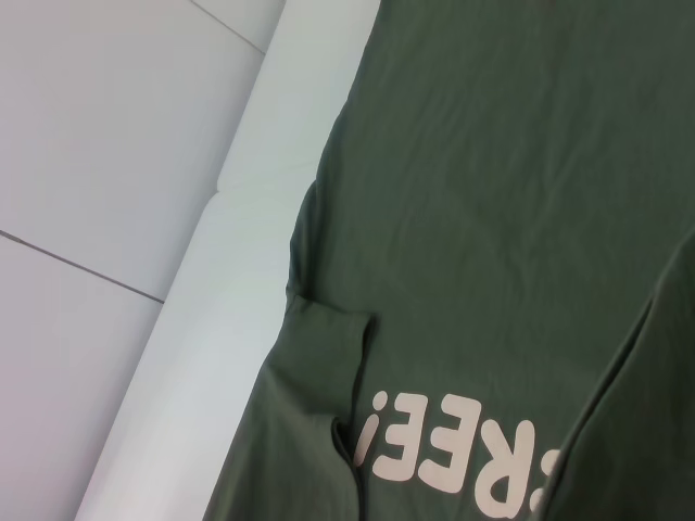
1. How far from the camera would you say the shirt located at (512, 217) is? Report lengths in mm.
415
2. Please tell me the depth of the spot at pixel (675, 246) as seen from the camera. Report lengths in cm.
32.0
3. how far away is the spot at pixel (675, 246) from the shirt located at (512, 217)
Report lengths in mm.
112
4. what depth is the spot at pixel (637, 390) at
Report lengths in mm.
293
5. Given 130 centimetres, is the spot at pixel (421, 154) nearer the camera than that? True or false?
True
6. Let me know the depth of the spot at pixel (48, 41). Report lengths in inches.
31.5
